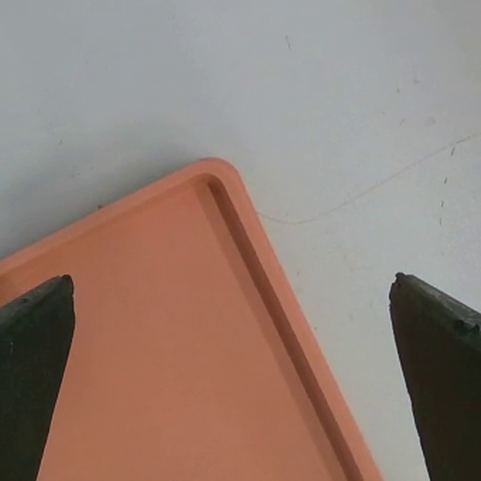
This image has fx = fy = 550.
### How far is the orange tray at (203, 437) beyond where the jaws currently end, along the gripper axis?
About 3.3cm.

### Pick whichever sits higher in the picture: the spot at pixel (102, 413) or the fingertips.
The fingertips.

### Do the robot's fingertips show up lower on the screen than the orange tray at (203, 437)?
No.

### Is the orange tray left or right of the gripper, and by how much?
Left by 2.0cm.

